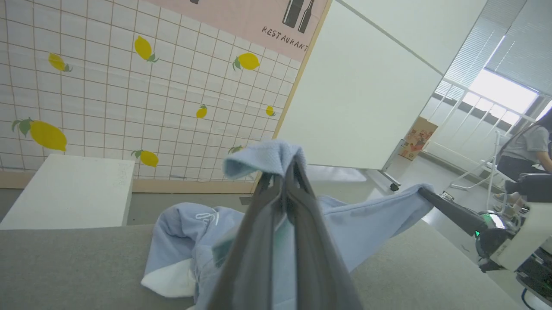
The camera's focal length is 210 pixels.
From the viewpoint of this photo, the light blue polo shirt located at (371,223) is 293 mm away.
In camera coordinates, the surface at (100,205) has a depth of 513 mm.
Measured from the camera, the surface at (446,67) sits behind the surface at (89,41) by 893 mm.
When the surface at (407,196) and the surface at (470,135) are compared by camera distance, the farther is the surface at (470,135).
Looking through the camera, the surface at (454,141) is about 2937 mm away.
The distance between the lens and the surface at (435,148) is 3067 mm.
